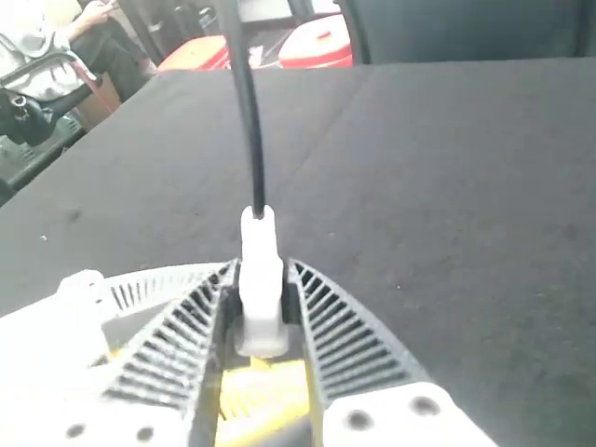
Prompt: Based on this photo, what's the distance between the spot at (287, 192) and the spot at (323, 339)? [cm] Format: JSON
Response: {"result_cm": 29}

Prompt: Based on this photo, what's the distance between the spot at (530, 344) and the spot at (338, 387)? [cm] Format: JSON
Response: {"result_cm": 18}

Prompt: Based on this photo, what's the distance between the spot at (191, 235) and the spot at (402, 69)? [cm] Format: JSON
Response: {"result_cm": 29}

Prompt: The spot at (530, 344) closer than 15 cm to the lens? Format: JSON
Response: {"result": false}

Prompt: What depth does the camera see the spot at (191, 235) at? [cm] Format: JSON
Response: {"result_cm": 40}

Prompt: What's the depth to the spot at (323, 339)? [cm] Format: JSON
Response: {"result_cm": 10}

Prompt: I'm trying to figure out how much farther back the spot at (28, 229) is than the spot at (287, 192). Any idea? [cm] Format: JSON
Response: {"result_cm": 14}

